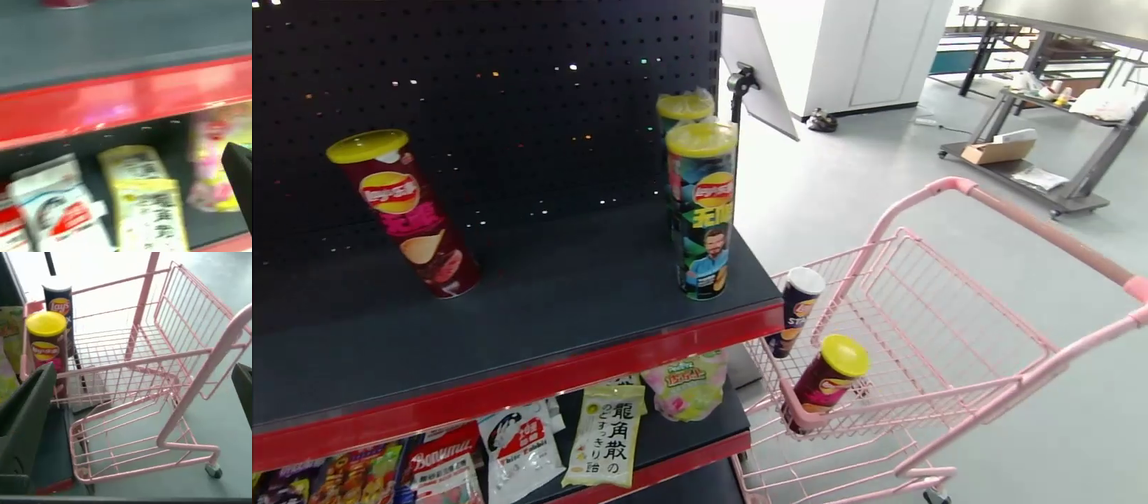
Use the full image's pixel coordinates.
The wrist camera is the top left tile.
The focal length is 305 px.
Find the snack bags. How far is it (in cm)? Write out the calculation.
Pixel: (146, 207)
Edges: (115, 221), (183, 220)
Span in the image = sqrt((183 - 115)^2 + (221 - 220)^2) = 68 px
Physical span: about 13.1 cm
Depth = focal length * physical span / span in the image = 305 * 13.1 / 68 = 58.8 cm
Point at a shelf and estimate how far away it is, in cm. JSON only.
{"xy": [66, 95], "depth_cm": 22.7}
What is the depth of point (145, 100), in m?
0.242
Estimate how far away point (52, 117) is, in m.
0.229
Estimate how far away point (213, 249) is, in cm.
59.6
